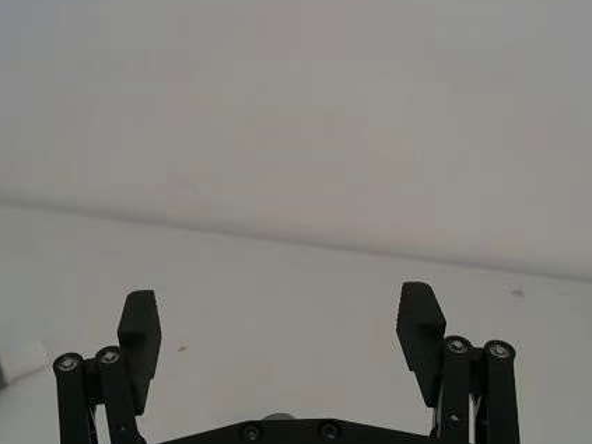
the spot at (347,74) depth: 415 mm
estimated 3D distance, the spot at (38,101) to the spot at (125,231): 133 mm
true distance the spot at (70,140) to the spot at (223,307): 214 mm
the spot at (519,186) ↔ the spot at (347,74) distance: 160 mm
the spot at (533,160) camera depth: 429 mm
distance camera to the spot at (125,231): 474 mm
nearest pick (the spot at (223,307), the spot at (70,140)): the spot at (223,307)
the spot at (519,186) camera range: 440 mm
